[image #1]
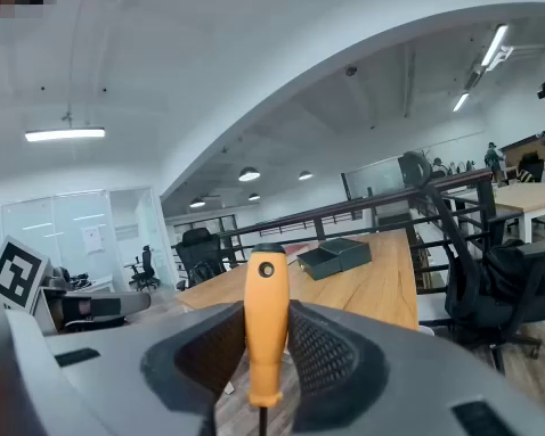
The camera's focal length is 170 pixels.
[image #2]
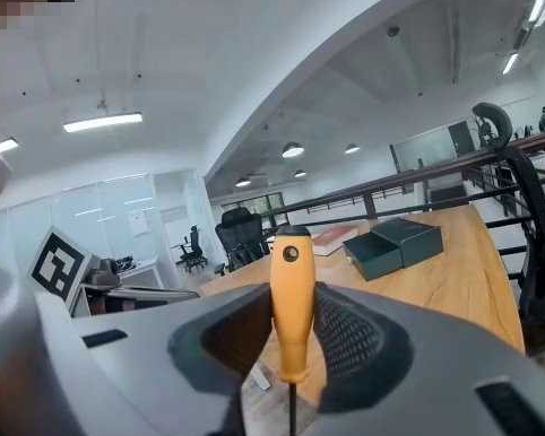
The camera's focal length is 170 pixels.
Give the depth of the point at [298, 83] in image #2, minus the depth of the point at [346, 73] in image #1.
-0.62 metres.
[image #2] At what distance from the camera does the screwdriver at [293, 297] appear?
Roughly 0.10 metres.
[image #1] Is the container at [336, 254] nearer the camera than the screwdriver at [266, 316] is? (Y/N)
N.
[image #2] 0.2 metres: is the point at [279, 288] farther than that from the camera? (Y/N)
N.
